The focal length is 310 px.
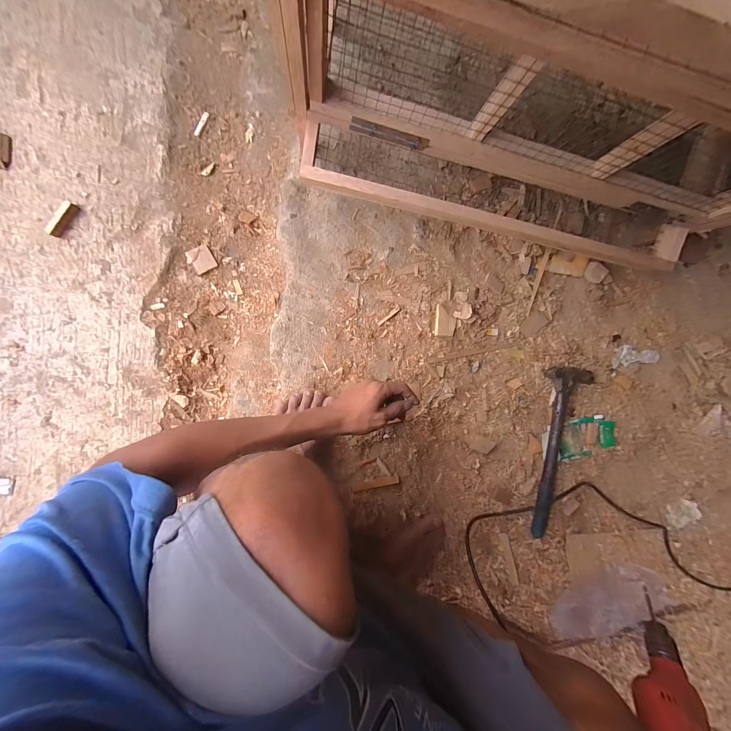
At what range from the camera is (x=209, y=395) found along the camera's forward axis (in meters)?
0.545

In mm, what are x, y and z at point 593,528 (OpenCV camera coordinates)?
(477, 341, 642)

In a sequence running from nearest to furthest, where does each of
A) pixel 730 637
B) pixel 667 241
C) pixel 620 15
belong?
pixel 620 15 < pixel 667 241 < pixel 730 637

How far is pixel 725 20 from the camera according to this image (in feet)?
0.536

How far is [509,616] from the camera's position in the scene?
24.93 inches

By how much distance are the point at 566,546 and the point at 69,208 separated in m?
1.075

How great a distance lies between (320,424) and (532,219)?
21.51 inches

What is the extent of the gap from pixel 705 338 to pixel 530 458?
42.1 centimetres

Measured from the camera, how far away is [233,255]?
534 millimetres

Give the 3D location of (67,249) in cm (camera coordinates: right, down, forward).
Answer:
(-48.0, -18.8, 49.6)

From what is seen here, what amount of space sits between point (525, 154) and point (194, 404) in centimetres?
64.1

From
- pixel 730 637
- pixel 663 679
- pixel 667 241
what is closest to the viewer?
pixel 663 679

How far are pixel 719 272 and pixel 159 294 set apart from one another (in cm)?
106.9

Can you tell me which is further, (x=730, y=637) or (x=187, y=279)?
(x=730, y=637)

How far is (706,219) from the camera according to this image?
0.475 meters

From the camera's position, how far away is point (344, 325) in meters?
0.546

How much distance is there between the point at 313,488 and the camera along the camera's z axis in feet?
0.605

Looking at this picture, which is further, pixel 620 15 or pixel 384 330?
pixel 384 330

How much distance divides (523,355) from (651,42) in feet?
1.569

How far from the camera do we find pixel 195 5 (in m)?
0.491

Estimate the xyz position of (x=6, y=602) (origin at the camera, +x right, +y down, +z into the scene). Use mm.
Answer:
(-151, 100, 129)

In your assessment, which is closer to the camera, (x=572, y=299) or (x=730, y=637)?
(x=572, y=299)

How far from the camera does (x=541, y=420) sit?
24.23 inches
